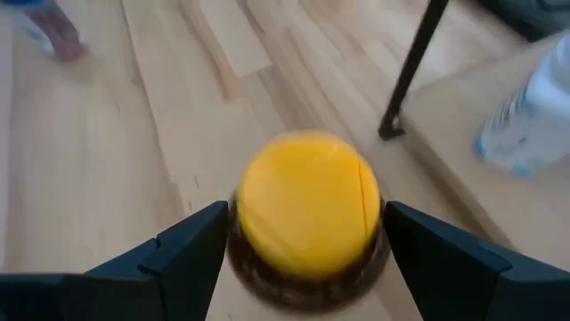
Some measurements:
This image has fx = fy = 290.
Prompt: depth check: the yellow-lidded amber bottle at column 307, row 214 beyond the point at column 227, row 56?
Response: no

Prompt: Length of the straight line joining the point at column 227, row 56 and the yellow-lidded amber bottle at column 307, row 214 in m? Just the number.
Response: 0.277

Prompt: From the camera's viewpoint, is the point at column 22, row 126 closer in than the point at column 464, row 292?
Response: no

Prompt: Please report how much more distance separates the camera from the point at column 356, row 29 than from the point at column 397, row 87. Give it in m. Just the number.
Response: 0.125

Prompt: Given 0.74 m, is the point at column 240, row 40 nearer the camera than that?
Response: yes

Prompt: How long would a straight line from the point at column 397, row 87 to the point at column 279, row 69 be in m? Just the number.
Response: 0.141

